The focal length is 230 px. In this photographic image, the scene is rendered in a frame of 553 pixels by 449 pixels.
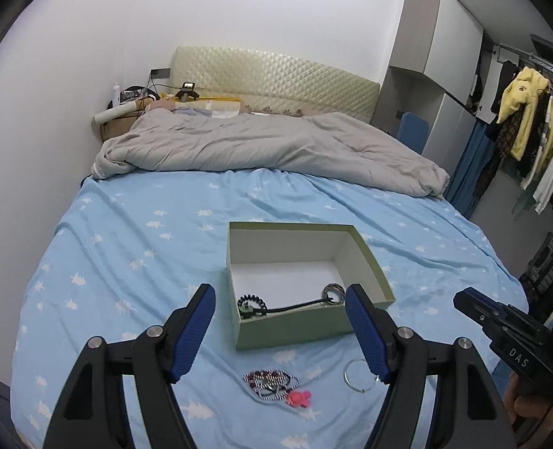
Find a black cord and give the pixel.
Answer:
[293, 307]

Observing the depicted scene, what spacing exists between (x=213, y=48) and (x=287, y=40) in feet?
1.861

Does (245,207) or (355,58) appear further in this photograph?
(355,58)

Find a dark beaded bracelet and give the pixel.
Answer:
[251,305]

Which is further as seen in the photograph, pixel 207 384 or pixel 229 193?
pixel 229 193

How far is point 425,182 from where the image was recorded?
35.17 inches

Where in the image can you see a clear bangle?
(357, 375)

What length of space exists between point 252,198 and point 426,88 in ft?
6.718

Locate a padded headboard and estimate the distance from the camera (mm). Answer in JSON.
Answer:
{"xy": [275, 79], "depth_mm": 1453}

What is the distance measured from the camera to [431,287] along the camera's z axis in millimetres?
462

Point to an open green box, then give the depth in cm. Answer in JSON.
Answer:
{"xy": [300, 327], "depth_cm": 27.9}

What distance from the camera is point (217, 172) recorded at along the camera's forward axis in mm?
693

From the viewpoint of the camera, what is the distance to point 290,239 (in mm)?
408

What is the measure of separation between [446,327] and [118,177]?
39.60 inches

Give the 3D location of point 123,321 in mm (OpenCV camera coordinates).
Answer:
(-248, 155, 276)

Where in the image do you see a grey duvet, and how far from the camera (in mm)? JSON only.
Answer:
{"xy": [253, 148], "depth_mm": 719}

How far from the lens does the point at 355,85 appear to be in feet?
5.112

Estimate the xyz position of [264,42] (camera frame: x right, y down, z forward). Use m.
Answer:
(-0.095, -1.391, 1.295)

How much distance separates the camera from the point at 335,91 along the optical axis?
1565 millimetres

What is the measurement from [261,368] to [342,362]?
13.0 cm

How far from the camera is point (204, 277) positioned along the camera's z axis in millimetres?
386

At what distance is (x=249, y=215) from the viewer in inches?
21.59

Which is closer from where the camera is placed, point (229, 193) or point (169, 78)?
point (229, 193)
